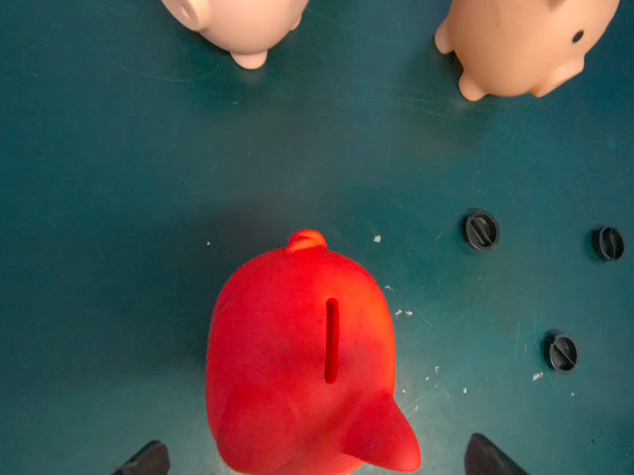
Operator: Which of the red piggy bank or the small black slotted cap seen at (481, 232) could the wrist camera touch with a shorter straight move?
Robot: The red piggy bank.
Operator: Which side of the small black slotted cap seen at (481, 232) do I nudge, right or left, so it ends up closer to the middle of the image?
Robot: Right.
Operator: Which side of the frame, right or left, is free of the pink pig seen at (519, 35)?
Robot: Left.
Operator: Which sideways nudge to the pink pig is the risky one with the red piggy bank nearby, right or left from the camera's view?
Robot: Left.
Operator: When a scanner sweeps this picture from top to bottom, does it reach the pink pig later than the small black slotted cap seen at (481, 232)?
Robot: No.
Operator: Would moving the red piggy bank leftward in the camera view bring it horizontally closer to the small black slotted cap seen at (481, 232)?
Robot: No.
